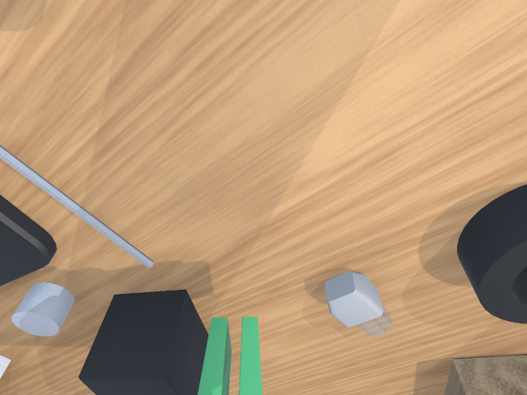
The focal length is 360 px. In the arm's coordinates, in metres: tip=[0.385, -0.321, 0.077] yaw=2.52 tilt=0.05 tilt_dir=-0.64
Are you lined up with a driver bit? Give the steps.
Driver bit: at (72, 206)
Spot straight below the gripper: (243, 270)
Gap right in the picture ~ -0.058 m
Gap up in the picture ~ 0.036 m
Picture right, in the arm's axes = (cos(yaw), sin(yaw)) = (cos(2.52), sin(2.52)) = (-0.813, 0.582)
Picture up, in the arm's axes = (-sin(yaw), cos(yaw)) = (-0.582, -0.813)
Move = gap right * picture right + gap up * picture up = -0.058 * (-0.813, 0.582) + 0.036 * (-0.582, -0.813) = (0.026, -0.063) m
Goal = tip + move = (0.385, -0.321) + (0.026, -0.063) = (0.411, -0.384) m
Distance to move = sqrt(0.026**2 + (-0.063)**2) = 0.068 m
Lined up (within 0.02 m)? 0.068 >= 0.02, so no
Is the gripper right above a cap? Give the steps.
Cap: at (44, 309)
Spot straight below the gripper: (243, 270)
Gap right in the picture ~ -0.082 m
Gap up in the picture ~ -0.012 m
Picture right, in the arm's axes = (cos(yaw), sin(yaw)) = (cos(2.52), sin(2.52)) = (-0.813, 0.582)
Picture up, in the arm's axes = (-sin(yaw), cos(yaw)) = (-0.582, -0.813)
Move = gap right * picture right + gap up * picture up = -0.082 * (-0.813, 0.582) + (-0.012) * (-0.582, -0.813) = (0.074, -0.038) m
Goal = tip + move = (0.385, -0.321) + (0.074, -0.038) = (0.459, -0.359) m
Distance to move = sqrt(0.074**2 + (-0.038)**2) = 0.083 m
Lined up (within 0.02 m)? 0.083 >= 0.02, so no
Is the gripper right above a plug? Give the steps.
Plug: at (357, 303)
Spot straight below the gripper: (243, 270)
Gap right in the picture ~ 0.044 m
Gap up in the picture ~ 0.000 m
Picture right, in the arm's axes = (cos(yaw), sin(yaw)) = (cos(2.52), sin(2.52)) = (-0.813, 0.582)
Picture up, in the arm's axes = (-sin(yaw), cos(yaw)) = (-0.582, -0.813)
Move = gap right * picture right + gap up * picture up = 0.044 * (-0.813, 0.582) + 0.000 * (-0.582, -0.813) = (-0.036, 0.026) m
Goal = tip + move = (0.385, -0.321) + (-0.036, 0.026) = (0.349, -0.295) m
Distance to move = sqrt((-0.036)**2 + 0.026**2) = 0.044 m
Lined up (within 0.02 m)? 0.044 >= 0.02, so no
